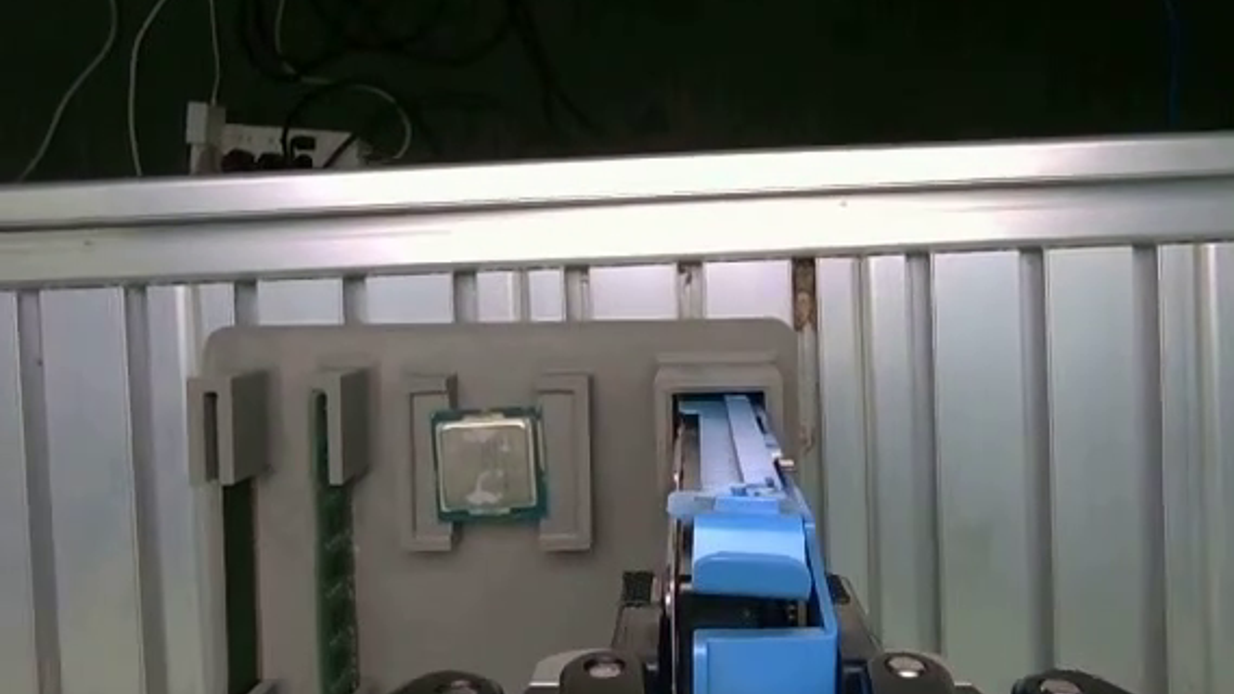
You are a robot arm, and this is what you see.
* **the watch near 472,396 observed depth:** Not in view.
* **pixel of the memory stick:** 337,575
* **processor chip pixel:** 489,465
